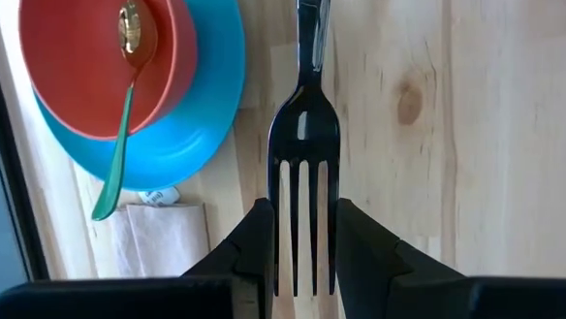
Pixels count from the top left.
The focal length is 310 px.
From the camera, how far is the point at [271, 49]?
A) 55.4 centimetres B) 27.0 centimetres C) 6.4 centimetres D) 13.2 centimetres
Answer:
B
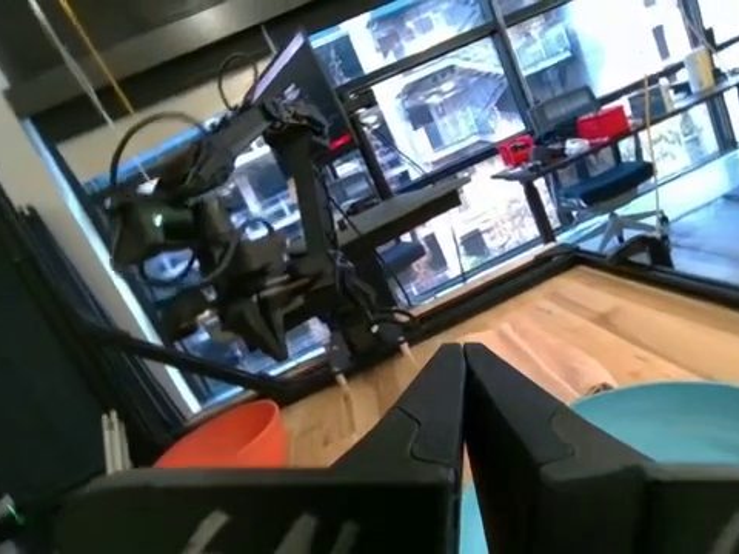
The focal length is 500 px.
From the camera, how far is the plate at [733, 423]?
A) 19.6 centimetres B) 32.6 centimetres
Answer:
B
